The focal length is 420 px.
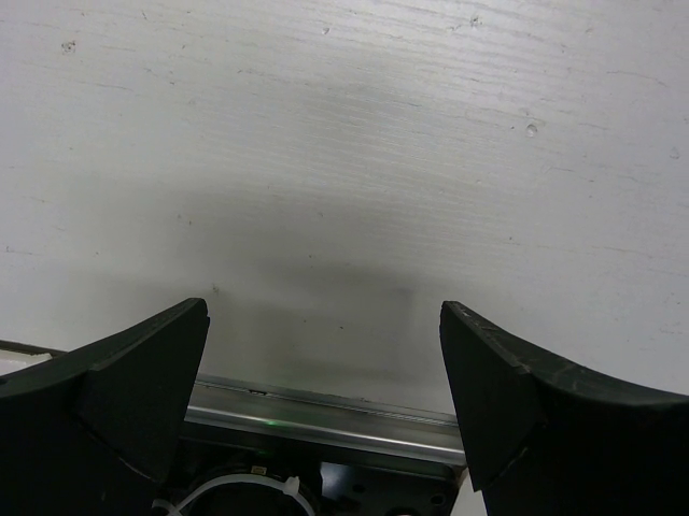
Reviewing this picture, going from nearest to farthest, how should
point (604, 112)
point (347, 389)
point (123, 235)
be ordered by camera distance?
point (604, 112), point (123, 235), point (347, 389)

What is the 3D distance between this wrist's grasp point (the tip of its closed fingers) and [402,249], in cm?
4.4

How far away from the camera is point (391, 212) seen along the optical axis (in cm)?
16.5

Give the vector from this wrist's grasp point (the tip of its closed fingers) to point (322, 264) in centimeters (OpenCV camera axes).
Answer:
(0.0, -1.6, 2.6)

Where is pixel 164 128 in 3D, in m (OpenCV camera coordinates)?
(-0.065, -0.050, 0.158)

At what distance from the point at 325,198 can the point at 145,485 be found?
10.9cm

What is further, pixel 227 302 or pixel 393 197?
pixel 227 302

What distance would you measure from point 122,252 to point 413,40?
0.142m

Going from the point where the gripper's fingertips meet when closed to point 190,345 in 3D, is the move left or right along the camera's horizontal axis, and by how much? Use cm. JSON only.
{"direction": "left", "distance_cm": 4.0}

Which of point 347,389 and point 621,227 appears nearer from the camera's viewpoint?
point 621,227

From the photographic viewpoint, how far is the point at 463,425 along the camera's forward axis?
121 millimetres

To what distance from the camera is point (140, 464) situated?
3.92 inches

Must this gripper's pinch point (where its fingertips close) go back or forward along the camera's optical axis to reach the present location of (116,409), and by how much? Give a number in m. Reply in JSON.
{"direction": "back", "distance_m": 0.061}

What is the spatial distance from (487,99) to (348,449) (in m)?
0.173

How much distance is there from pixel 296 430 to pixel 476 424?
4.83 inches

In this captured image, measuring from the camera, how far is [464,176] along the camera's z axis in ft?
0.518

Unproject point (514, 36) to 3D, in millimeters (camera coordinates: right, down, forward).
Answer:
(59, -75, 139)

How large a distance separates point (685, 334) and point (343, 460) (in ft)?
0.534

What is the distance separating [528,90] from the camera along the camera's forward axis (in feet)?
0.478

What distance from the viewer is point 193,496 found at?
198mm

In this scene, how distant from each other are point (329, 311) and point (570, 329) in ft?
0.338

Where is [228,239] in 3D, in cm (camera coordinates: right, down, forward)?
(-4.4, -0.9, 17.3)

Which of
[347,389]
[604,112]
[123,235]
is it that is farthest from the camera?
[347,389]

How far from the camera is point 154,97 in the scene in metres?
0.154

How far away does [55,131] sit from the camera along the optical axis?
0.161 meters

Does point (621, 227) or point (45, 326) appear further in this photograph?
point (45, 326)

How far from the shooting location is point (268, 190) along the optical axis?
0.164 metres
